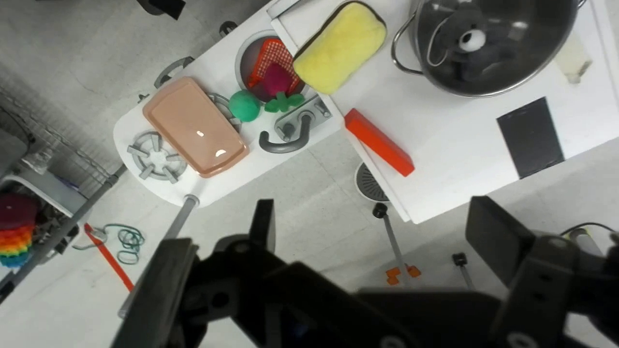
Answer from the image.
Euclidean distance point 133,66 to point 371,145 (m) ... 1.13
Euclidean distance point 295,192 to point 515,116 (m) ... 1.10
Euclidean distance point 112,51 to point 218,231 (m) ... 0.81
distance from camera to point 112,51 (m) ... 1.19
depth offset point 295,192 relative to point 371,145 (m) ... 1.06
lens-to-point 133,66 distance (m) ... 1.21
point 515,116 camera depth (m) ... 0.37
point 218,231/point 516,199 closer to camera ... point 516,199
